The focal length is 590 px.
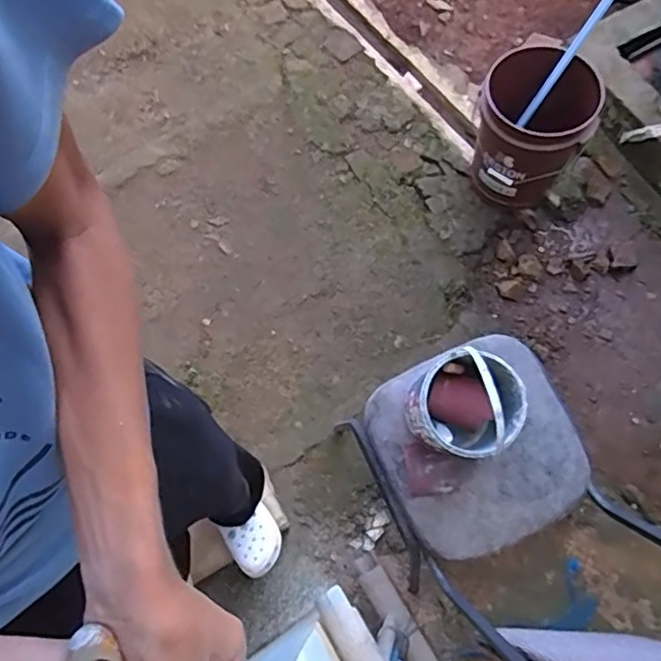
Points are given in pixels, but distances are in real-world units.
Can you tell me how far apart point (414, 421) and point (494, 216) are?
3.083 ft

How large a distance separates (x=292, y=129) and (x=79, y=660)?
1829 mm

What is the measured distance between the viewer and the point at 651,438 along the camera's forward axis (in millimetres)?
1637

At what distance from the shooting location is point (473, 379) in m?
1.095

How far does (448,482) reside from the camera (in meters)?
1.189

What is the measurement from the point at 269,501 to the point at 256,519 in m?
0.071

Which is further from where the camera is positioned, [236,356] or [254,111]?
[254,111]

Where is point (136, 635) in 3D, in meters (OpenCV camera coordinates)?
(-0.113, 0.177, 0.346)

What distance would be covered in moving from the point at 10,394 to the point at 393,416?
91.8 cm

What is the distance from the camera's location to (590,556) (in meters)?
1.495

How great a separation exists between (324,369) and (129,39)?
136.7 cm

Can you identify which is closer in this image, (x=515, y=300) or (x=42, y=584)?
(x=42, y=584)

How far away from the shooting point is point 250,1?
213.3 cm

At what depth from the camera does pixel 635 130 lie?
1.813 meters

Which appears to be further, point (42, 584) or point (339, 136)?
point (339, 136)

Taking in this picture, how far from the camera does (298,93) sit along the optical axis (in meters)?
2.008

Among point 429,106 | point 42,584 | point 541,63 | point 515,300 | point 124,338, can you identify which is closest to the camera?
point 124,338

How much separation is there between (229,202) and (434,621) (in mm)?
1344

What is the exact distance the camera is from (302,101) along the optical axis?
200.2 centimetres

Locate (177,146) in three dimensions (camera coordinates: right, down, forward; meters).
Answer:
(-0.503, -0.604, 1.953)

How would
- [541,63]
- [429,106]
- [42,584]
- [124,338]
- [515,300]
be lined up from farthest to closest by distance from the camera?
[429,106] > [515,300] > [541,63] > [42,584] > [124,338]

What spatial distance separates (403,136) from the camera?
76.62 inches

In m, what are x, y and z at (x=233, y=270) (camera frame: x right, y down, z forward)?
(-0.298, -0.184, 1.821)
